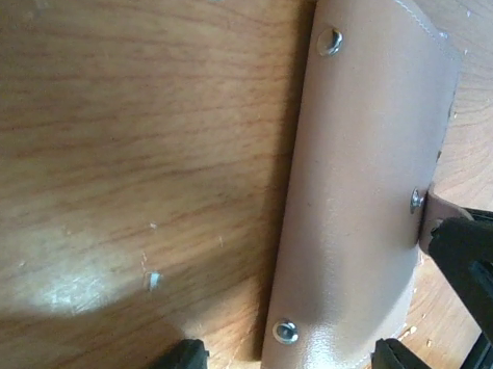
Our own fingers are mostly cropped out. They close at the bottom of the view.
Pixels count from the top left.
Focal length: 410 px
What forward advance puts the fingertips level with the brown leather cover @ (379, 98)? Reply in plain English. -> Ignoring sideways offset, the brown leather cover @ (379, 98) is ahead of the fingertips along the gripper's axis by 0.03 metres.
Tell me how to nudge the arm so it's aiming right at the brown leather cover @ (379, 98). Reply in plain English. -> The sideways and vertical offset from the gripper's axis to the brown leather cover @ (379, 98) is 0.02 metres right and 0.06 metres up.
